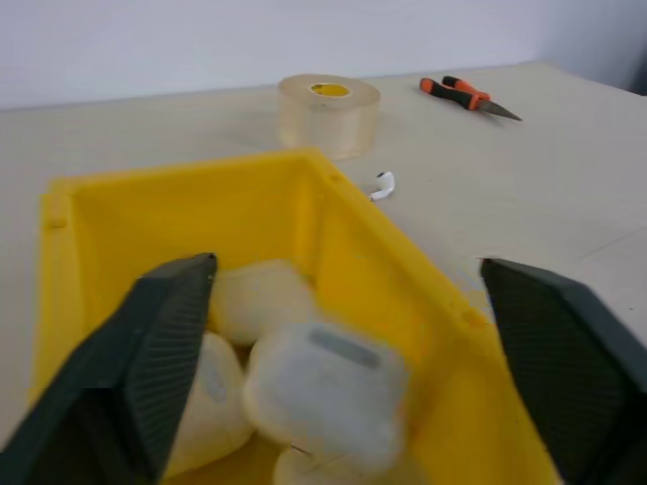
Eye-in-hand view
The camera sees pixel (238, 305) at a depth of 19.5 centimetres.
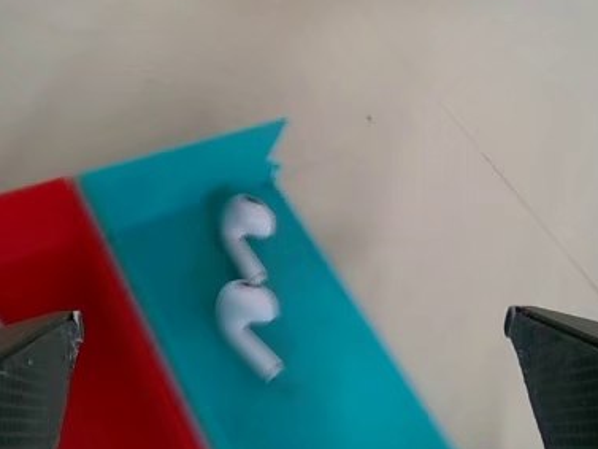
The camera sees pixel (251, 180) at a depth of 23.7 centimetres.
